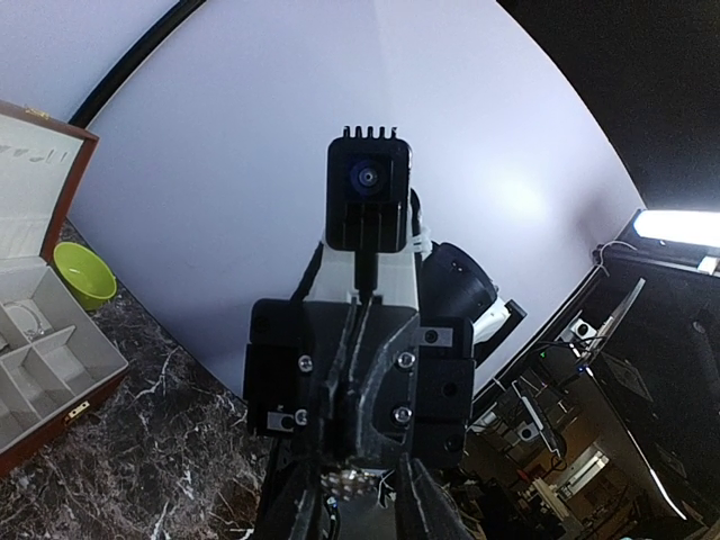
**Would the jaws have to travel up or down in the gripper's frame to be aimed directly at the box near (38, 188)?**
Up.

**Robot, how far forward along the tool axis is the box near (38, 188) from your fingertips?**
0.269 metres.

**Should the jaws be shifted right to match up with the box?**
Nope.

